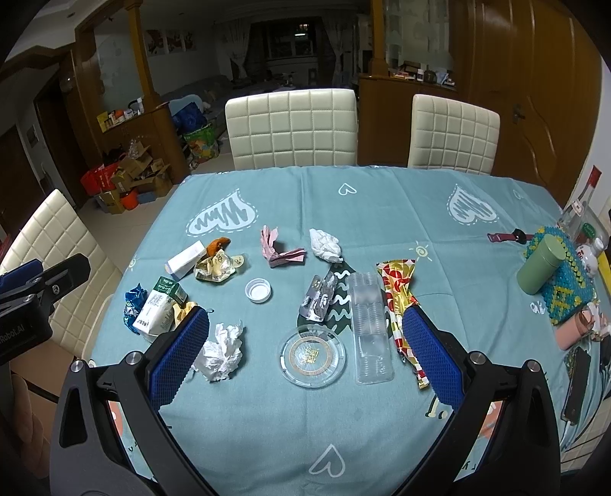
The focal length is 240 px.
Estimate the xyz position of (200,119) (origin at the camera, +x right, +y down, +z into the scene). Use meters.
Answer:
(-1.235, -1.493, 2.313)

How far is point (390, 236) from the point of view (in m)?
0.428

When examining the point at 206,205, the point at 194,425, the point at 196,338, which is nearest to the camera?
the point at 196,338

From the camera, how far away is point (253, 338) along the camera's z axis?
1.025 ft

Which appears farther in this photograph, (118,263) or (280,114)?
(118,263)

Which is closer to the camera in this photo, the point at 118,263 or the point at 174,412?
the point at 174,412

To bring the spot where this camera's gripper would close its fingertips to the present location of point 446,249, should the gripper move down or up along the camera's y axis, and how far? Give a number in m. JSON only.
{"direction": "up", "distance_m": 0.028}

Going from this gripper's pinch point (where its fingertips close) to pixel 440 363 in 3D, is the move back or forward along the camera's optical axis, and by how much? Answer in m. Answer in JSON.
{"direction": "back", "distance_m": 0.060}

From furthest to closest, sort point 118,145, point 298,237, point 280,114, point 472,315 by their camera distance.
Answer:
point 118,145, point 280,114, point 298,237, point 472,315

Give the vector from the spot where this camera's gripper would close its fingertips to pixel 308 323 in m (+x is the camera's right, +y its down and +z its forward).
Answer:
(0.004, 0.076, 0.196)

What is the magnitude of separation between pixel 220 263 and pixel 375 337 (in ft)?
0.896

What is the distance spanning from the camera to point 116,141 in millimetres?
1677

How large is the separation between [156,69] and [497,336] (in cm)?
423.5

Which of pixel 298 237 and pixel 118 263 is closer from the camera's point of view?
pixel 298 237

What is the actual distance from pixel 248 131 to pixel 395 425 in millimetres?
769

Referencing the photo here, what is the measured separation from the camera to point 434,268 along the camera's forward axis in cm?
36.9

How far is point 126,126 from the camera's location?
1.613 metres

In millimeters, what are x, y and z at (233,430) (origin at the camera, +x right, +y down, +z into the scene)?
(-91, 235, 220)

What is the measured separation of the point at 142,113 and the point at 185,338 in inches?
98.37

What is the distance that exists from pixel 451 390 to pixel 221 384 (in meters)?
0.298

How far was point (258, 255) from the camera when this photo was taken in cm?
41.9

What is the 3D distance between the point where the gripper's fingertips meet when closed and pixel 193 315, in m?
0.062

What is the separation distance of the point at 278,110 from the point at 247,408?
708 millimetres

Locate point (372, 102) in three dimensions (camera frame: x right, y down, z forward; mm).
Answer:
(540, -1137, 1577)

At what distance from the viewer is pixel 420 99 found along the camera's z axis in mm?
573

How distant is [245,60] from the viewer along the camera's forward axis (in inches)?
170.71

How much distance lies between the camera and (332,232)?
446 mm
